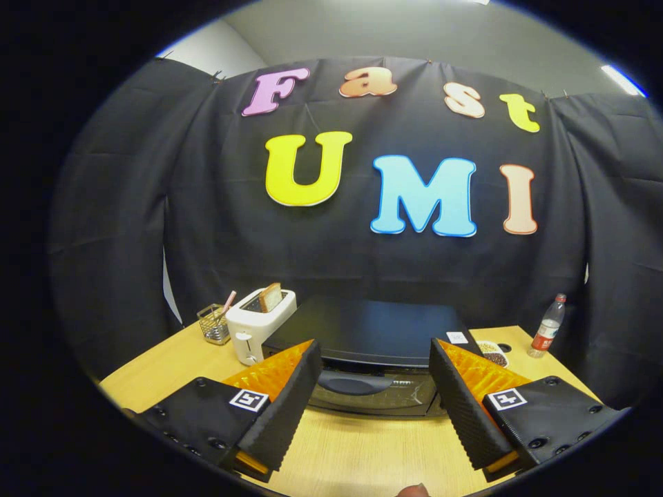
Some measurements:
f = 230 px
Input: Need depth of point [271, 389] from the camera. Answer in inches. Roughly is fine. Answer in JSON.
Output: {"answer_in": 3}
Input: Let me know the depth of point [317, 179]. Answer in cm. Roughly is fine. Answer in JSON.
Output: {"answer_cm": 77}
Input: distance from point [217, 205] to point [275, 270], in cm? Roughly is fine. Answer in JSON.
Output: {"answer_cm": 40}
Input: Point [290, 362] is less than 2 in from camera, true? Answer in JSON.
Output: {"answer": false}
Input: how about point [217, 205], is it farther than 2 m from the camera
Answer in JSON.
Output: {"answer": false}
